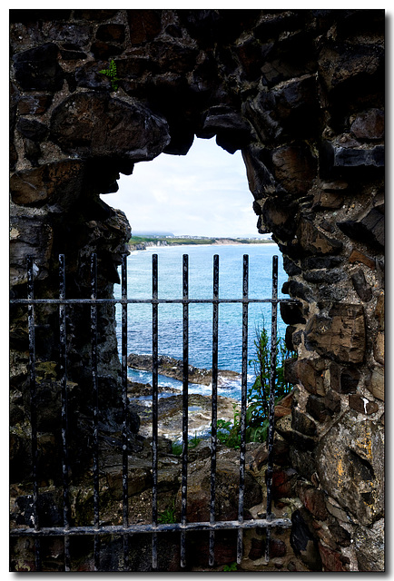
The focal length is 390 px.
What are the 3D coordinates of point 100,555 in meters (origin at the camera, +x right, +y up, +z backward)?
(-0.61, -1.67, -2.49)

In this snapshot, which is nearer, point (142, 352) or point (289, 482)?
point (289, 482)

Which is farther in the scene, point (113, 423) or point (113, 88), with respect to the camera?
point (113, 423)

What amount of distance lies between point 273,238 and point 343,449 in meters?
1.41

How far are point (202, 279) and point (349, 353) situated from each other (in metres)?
35.3

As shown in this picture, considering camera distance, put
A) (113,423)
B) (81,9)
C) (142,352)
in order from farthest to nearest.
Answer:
(142,352), (113,423), (81,9)

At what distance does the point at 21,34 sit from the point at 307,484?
3365mm

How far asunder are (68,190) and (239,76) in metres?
1.31

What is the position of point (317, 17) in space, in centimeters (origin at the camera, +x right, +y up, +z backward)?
(66, 149, -215)

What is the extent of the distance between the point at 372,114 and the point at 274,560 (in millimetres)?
2731

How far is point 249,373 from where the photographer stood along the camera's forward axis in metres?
11.7

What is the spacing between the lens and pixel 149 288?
3102 cm

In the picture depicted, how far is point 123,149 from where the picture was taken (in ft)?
8.30

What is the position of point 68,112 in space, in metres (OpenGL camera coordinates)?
(-0.81, 1.13, -2.49)

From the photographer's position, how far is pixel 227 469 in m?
2.69

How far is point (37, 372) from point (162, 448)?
1585 millimetres

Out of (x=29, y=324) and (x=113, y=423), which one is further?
(x=113, y=423)

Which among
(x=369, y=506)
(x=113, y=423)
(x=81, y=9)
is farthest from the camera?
(x=113, y=423)

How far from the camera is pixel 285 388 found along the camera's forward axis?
3305 millimetres

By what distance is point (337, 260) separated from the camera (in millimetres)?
2264

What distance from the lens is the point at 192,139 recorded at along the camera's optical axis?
3129mm

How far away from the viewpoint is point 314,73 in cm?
228

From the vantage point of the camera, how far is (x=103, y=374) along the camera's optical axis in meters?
4.00
